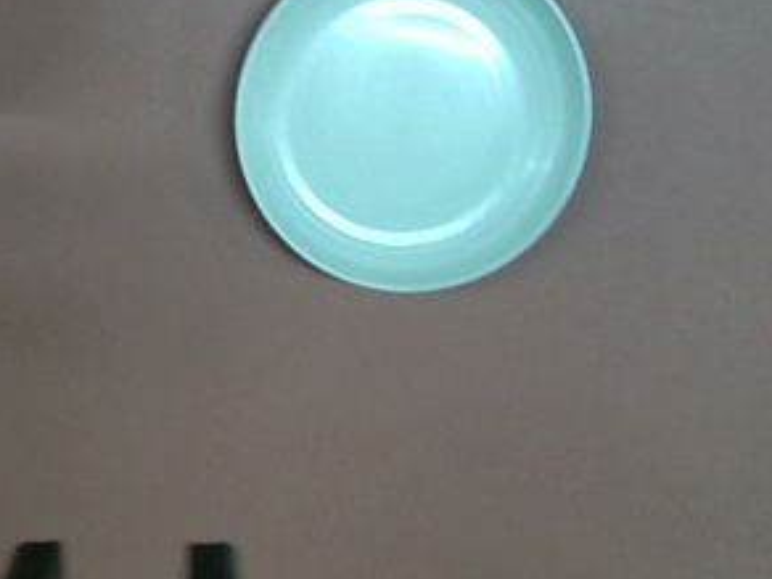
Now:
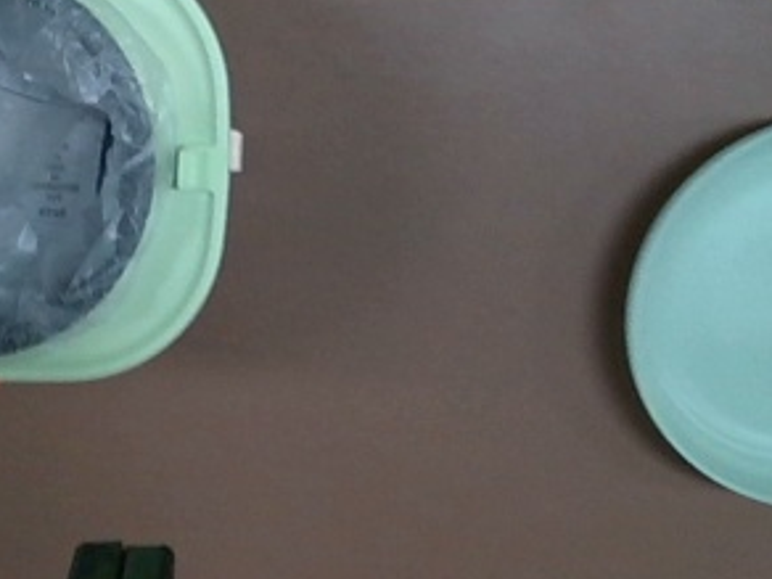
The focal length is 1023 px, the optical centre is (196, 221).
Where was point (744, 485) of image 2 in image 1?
[333, 266]
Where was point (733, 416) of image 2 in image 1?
[329, 205]
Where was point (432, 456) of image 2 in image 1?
[71, 217]
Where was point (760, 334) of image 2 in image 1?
[356, 134]
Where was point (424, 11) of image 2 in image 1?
out of view
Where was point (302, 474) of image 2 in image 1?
out of view
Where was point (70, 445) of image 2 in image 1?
out of view
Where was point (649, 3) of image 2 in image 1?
out of view
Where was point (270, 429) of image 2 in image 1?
out of view
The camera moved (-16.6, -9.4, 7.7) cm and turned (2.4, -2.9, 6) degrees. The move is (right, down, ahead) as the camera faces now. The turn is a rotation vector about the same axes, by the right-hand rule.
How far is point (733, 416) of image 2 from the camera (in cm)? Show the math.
Match in image 1: (329, 205)
Lens distortion: small
Without the rotation = (329, 205) rotated by (-2.4, 2.9, -6) degrees = (382, 231)
Disparity in x = 382 - 733 = -351 px
Pixels from centre = 382 - 196 = 186 px
Depth = (focal length * move right - pixels from centre * move ahead) / disparity = (1023 * (-16.6) - 186 * 7.7) / (-351) = (-16981.8 - 1432.2) / (-351) = -18414 / (-351) = 52.5 cm
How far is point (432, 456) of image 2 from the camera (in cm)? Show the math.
Match in image 1: (71, 217)
Lens distortion: small
Without the rotation = (71, 217) rotated by (-2.4, 2.9, -6) degrees = (126, 270)
Disparity in x = 126 - 432 = -306 px
Pixels from centre = 126 - 196 = -70 px
Depth = (focal length * move right - pixels from centre * move ahead) / disparity = (1023 * (-16.6) - (-70) * 7.7) / (-306) = (-16981.8 - (-539)) / (-306) = -16442.8 / (-306) = 53.7 cm
